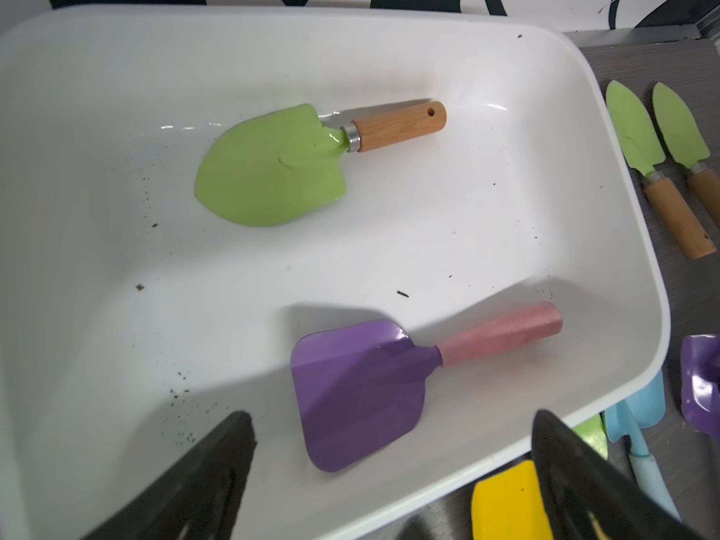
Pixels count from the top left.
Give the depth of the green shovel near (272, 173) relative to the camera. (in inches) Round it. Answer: 8
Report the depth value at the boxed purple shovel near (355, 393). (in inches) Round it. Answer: 8
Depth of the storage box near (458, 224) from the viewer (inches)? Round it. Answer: 9
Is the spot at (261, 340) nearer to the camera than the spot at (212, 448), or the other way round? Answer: spot at (212, 448)
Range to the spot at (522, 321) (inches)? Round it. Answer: 9
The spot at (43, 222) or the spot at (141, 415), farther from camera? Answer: spot at (141, 415)
